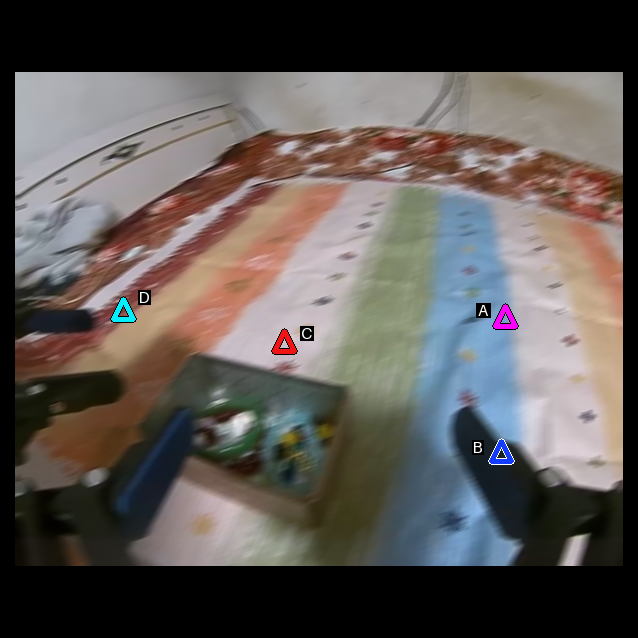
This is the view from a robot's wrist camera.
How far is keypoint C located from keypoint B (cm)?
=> 29.9
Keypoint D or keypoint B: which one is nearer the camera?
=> keypoint B
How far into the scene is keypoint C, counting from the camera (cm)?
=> 36.0
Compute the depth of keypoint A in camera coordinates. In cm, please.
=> 34.7
